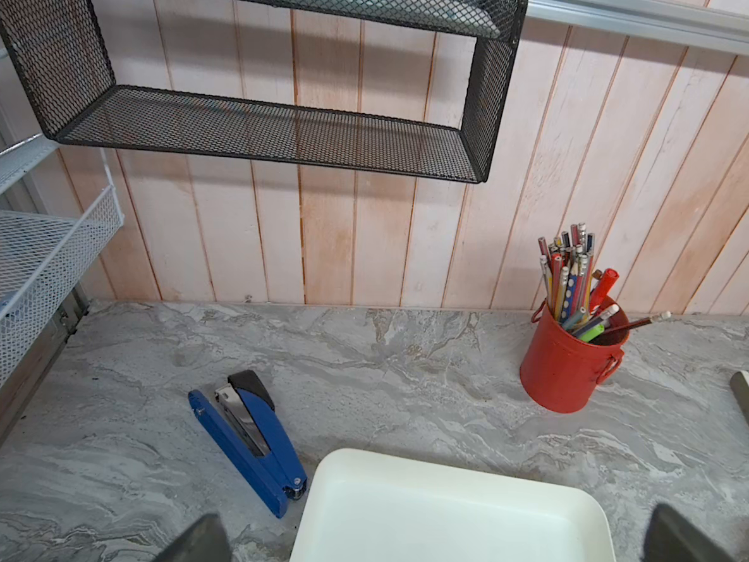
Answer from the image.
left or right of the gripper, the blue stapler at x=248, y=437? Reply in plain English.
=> The answer is left.
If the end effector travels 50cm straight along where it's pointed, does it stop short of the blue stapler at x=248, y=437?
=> no
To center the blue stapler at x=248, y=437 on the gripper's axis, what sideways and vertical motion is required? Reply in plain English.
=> It's 18.0cm to the left and 21.8cm down in the gripper's frame.
